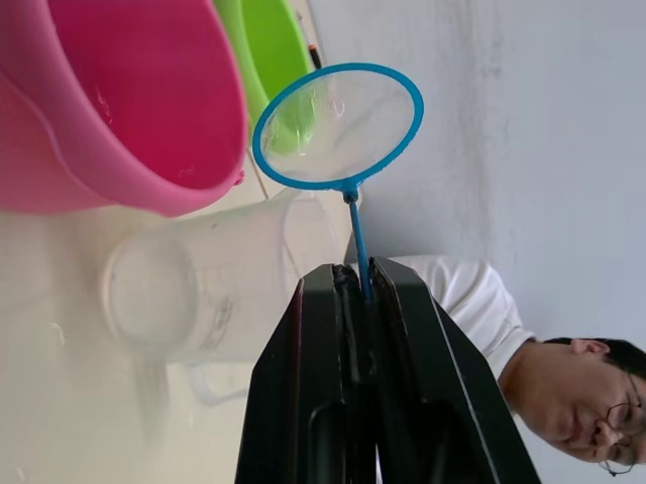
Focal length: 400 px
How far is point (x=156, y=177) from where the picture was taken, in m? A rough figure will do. 0.14
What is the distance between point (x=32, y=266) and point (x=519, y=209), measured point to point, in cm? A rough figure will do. 79
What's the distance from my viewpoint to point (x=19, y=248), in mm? 184
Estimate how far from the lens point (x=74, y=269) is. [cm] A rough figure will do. 21
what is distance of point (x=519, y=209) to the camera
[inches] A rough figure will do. 31
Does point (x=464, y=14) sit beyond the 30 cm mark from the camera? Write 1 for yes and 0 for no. 1
